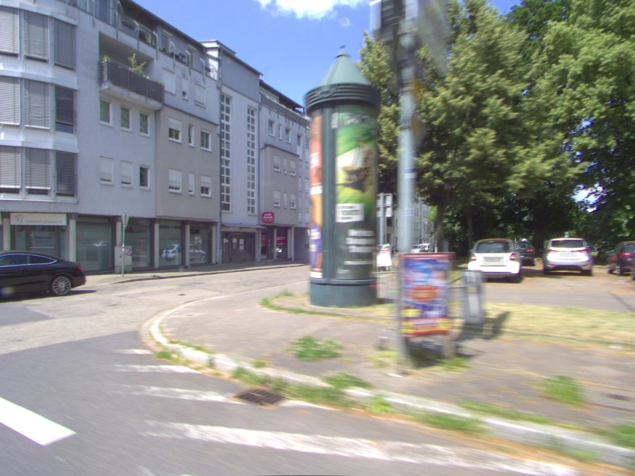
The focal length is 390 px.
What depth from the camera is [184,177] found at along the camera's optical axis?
22.5 m

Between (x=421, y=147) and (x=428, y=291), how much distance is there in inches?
63.4

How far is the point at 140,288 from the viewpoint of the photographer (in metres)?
13.9

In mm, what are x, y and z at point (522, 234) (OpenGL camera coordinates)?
(19138, 337, -37313)

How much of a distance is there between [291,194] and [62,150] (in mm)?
18912

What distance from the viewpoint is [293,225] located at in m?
33.7

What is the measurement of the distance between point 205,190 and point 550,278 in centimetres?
1885

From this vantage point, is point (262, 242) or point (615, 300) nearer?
point (615, 300)

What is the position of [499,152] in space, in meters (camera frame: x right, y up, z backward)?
(6.78, 3.10, -14.96)

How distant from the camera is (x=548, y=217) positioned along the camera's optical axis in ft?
104

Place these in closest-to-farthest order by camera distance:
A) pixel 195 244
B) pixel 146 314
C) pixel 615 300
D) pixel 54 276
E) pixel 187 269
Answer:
pixel 146 314 → pixel 615 300 → pixel 54 276 → pixel 187 269 → pixel 195 244

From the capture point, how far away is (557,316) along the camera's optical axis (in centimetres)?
686

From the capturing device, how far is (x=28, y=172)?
16.1 meters

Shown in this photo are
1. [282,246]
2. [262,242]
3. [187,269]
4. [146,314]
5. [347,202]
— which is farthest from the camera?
[282,246]

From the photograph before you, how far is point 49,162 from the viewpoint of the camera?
1649 cm

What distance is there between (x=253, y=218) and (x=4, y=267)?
19261 mm

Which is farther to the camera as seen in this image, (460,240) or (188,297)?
(460,240)

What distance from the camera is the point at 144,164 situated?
20.7 metres

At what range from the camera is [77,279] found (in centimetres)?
1247

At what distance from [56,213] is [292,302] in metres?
14.4

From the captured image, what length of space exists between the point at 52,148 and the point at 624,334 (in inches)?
783

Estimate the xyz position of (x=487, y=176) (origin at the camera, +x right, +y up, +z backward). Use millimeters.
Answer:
(6593, 2299, -15526)

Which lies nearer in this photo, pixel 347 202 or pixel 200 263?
pixel 347 202
